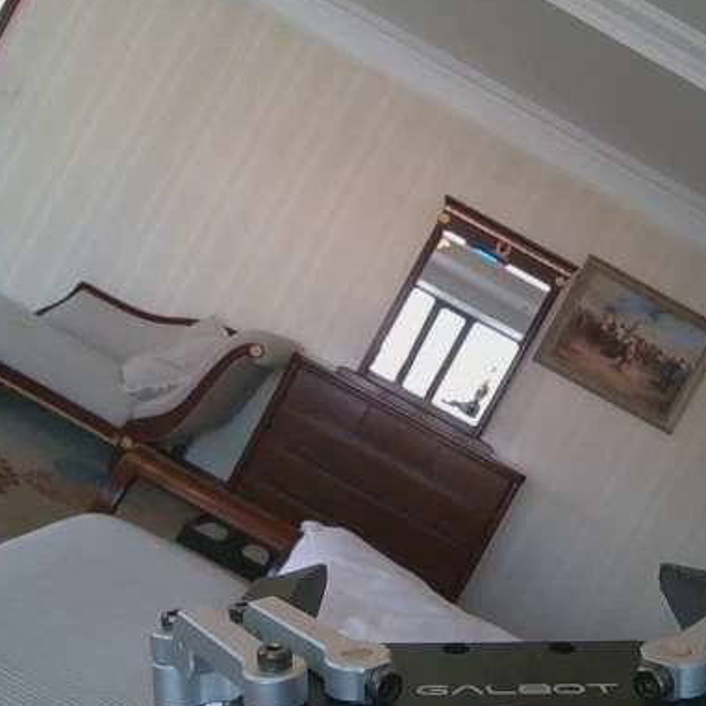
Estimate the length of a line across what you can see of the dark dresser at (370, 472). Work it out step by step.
Actual size ~ 113.6 cm
Edge pixels: (263, 417), (492, 535)
Apparent size = sqrt((492 - 263)**2 + (535 - 417)**2) = 258 px
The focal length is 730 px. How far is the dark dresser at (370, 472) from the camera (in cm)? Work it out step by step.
Distance = focal length * actual size / apparent size = 730 * 113.6 / 258 = 321.4 cm
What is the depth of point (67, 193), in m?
3.61
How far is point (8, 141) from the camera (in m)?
3.59
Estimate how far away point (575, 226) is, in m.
3.68
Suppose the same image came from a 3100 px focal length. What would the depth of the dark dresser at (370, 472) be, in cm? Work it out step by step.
Distance = focal length * actual size / apparent size = 3100 * 113.6 / 258 = 1365.0 cm
